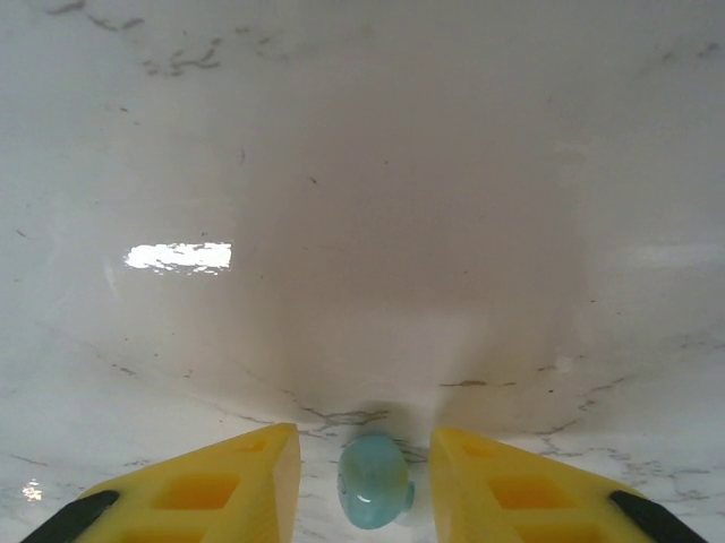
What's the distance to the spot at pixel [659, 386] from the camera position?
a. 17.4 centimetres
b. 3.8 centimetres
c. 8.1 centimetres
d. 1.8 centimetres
c

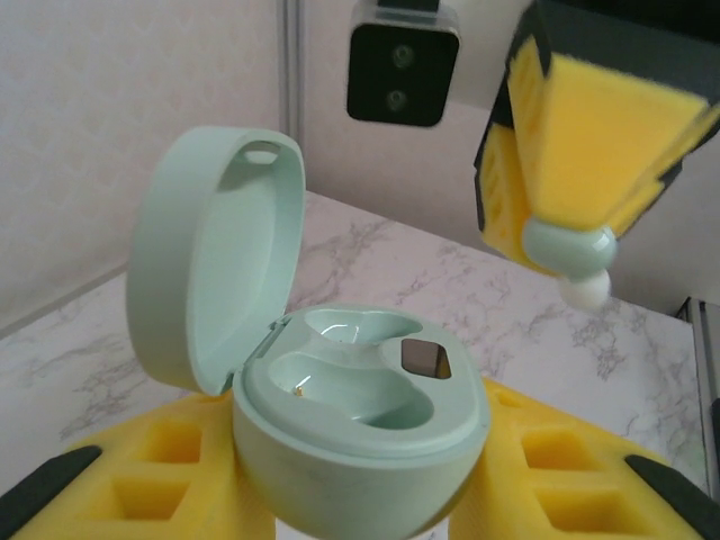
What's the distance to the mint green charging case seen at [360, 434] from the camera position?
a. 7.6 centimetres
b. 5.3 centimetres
b

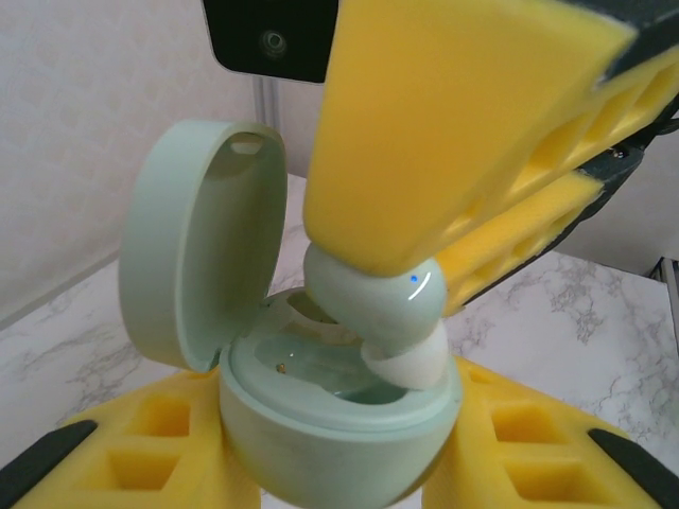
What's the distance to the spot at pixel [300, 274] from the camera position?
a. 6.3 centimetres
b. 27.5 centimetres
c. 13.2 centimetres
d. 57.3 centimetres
d

